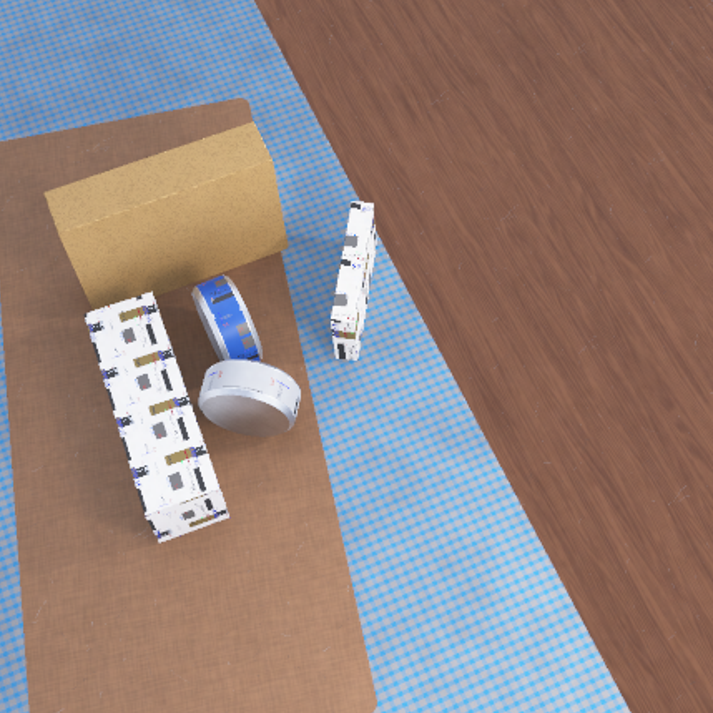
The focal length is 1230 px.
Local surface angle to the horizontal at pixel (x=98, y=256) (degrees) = 90
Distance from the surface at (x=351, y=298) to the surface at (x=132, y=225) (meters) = 0.202
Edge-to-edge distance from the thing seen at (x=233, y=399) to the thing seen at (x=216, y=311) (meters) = 0.012
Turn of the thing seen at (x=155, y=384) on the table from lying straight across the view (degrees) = 70
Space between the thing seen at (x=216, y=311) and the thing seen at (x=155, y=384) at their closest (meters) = 0.033
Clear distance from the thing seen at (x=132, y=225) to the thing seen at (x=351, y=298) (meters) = 0.064
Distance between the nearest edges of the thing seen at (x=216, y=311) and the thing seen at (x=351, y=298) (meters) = 0.064
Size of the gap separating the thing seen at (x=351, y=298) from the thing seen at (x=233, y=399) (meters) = 0.059
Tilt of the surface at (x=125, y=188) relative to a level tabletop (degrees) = 0
